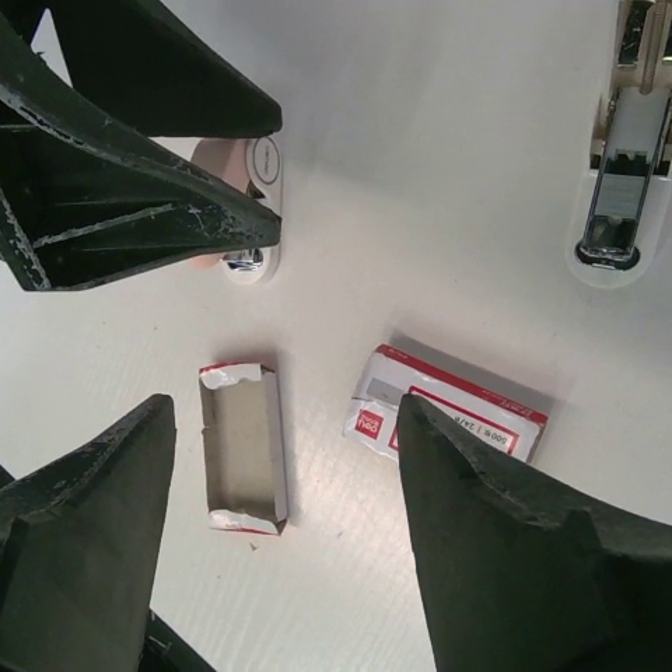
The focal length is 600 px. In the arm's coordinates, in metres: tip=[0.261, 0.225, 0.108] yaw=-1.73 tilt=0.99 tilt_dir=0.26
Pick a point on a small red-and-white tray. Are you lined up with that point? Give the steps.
Small red-and-white tray: pixel (242, 448)
Spot straight below the gripper: (413, 376)
Error right in the image ≈ -0.087 m
Error up in the image ≈ -0.038 m
Image right, in the arm's axes = (cos(yaw), sin(yaw)) = (cos(-1.73), sin(-1.73)) = (-0.159, -0.987)
Image up, in the arm's axes = (-sin(yaw), cos(yaw)) = (0.987, -0.159)
Move = error right · image right + error up · image up = -0.087 · (-0.159, -0.987) + (-0.038) · (0.987, -0.159) = (-0.024, 0.092) m
Target = tip + move = (0.261, 0.225) + (-0.024, 0.092) = (0.237, 0.317) m
Distance to move = √((-0.024)² + 0.092²) = 0.095 m
Lined up (within 0.02 m)? 0.095 ≥ 0.02, so no
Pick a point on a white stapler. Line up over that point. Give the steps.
White stapler: pixel (629, 154)
Spot straight below the gripper: (413, 376)
Error right in the image ≈ 0.071 m
Error up in the image ≈ 0.072 m
Image right, in the arm's axes = (cos(yaw), sin(yaw)) = (cos(-1.73), sin(-1.73)) = (-0.159, -0.987)
Image up, in the arm's axes = (-sin(yaw), cos(yaw)) = (0.987, -0.159)
Move = error right · image right + error up · image up = 0.071 · (-0.159, -0.987) + 0.072 · (0.987, -0.159) = (0.060, -0.082) m
Target = tip + move = (0.261, 0.225) + (0.060, -0.082) = (0.321, 0.143) m
Distance to move = √(0.060² + (-0.082)²) = 0.102 m
Lined up to begin with (within 0.02 m)? 0.102 ≥ 0.02, so no
